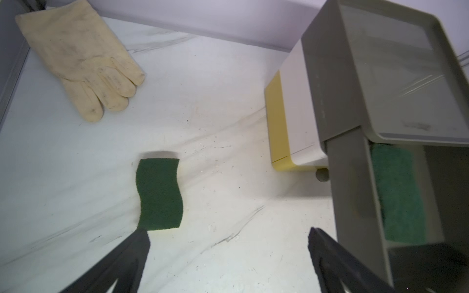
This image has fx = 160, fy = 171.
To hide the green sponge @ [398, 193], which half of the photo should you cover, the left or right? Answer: right
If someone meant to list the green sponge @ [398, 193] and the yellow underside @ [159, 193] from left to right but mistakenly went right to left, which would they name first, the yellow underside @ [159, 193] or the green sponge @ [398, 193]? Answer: the green sponge
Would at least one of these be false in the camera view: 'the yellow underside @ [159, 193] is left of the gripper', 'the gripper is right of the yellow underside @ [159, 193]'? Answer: no
